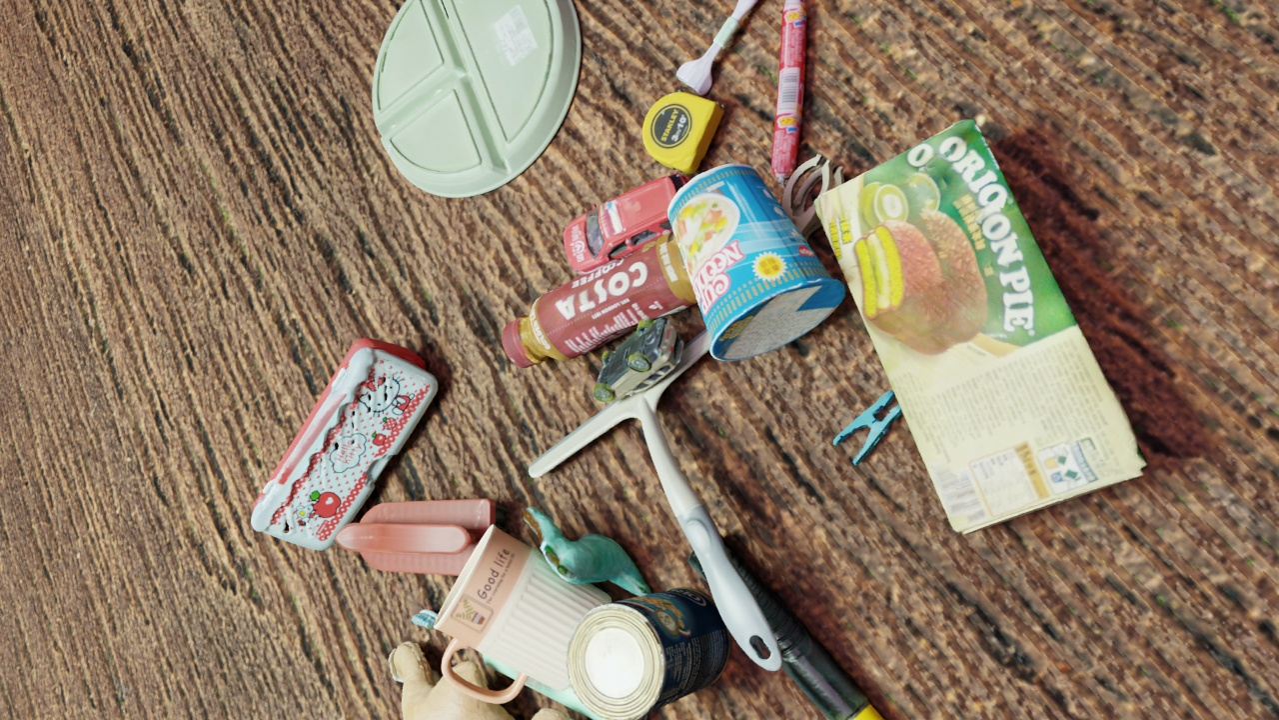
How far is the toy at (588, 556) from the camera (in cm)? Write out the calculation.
Edges: (526, 508), (651, 592)
True size ≈ 11.1 cm
Size in pixels = √((651 - 526)² + (592 - 508)²) = 151 px
Focal length ≈ 920 px
Distance = focal length · true size / size in pixels = 920 · 11.1 / 151 = 67.6 cm
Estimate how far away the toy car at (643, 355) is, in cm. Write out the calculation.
Edges: (594, 399), (676, 329)
True size ≈ 8.1 cm
Size in pixels = √((676 - 594)² + (399 - 329)²) = 108 px
Distance = focal length · true size / size in pixels = 920 · 8.1 / 108 = 69.0 cm
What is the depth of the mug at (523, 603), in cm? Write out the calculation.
Edges: (542, 557), (463, 693)
True size ≈ 11.6 cm
Size in pixels = √((542 - 463)² + (693 - 557)²) = 157 px
Distance = focal length · true size / size in pixels = 920 · 11.6 / 157 = 68.0 cm
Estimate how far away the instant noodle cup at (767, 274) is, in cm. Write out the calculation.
Edges: (679, 190), (794, 339)
True size ≈ 12.9 cm
Size in pixels = √((794 - 679)² + (339 - 190)²) = 188 px
Distance = focal length · true size / size in pixels = 920 · 12.9 / 188 = 63.1 cm
